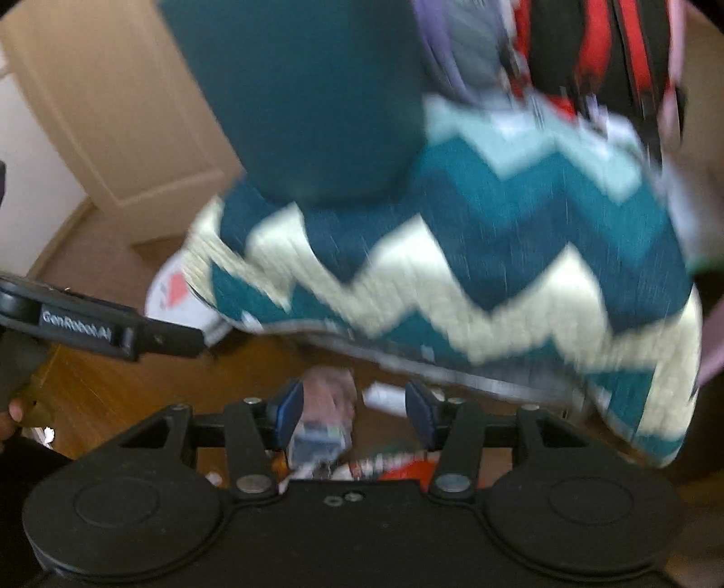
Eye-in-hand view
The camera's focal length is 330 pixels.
By my estimate, the surface at (226, 246) is 15.4 inches from the camera.
By my estimate, the pink wrapper seen at (328, 389) is 23.3 inches from the camera.
By my estimate, the surface at (585, 150) is 13.1 inches from the camera.
By my estimate, the surface at (316, 422) is 21.5 inches from the camera.
